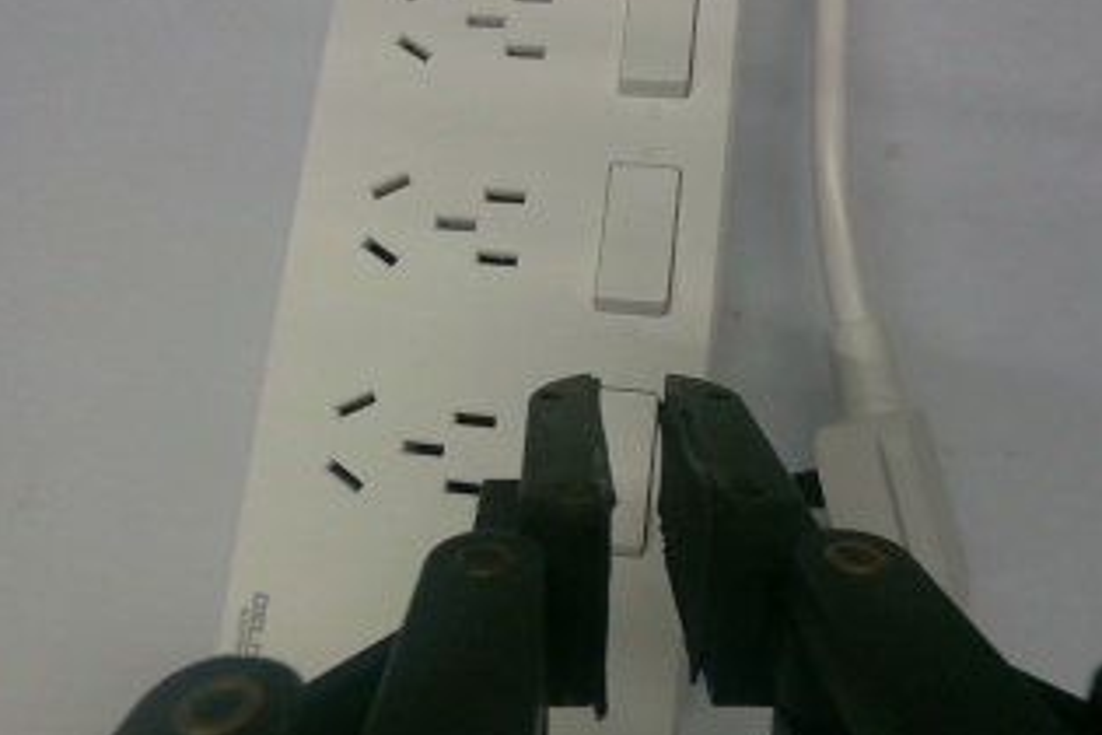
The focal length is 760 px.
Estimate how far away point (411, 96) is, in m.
0.15
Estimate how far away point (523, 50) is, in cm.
15.4
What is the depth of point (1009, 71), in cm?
16.9
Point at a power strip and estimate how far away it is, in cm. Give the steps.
Pixel: (509, 229)
Edges: (273, 329), (705, 368)
Size in the image = √((705 − 273)² + (368 − 329)²) = 434 px
Actual size ≈ 8.4 cm
Depth = focal length × actual size ÷ size in the image = 760 × 8.4 ÷ 434 = 14.7 cm
